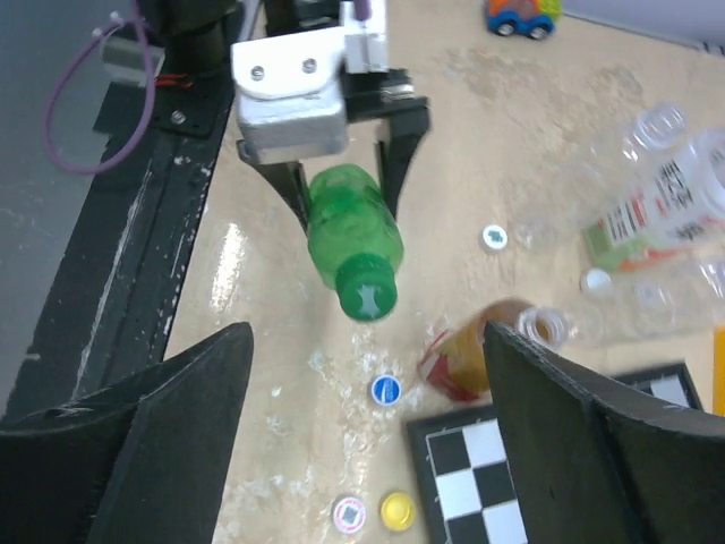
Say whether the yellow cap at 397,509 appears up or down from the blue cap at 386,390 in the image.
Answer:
down
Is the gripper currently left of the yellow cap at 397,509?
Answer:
yep
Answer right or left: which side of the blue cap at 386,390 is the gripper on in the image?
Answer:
left
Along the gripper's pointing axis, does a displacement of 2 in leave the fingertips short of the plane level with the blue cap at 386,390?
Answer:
yep
